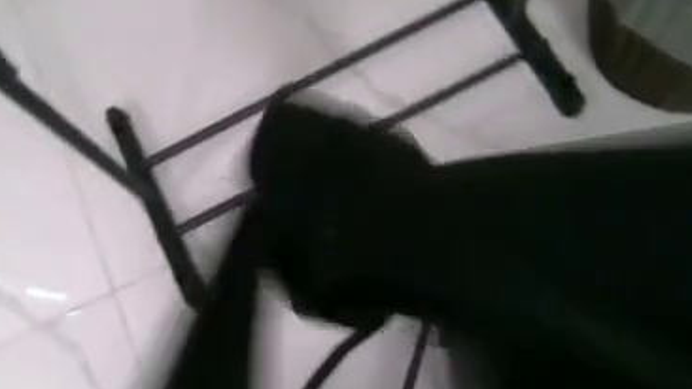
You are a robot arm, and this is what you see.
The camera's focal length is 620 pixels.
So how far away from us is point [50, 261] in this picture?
1022 millimetres
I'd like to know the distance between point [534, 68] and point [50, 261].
903 millimetres
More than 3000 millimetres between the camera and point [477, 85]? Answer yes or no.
No
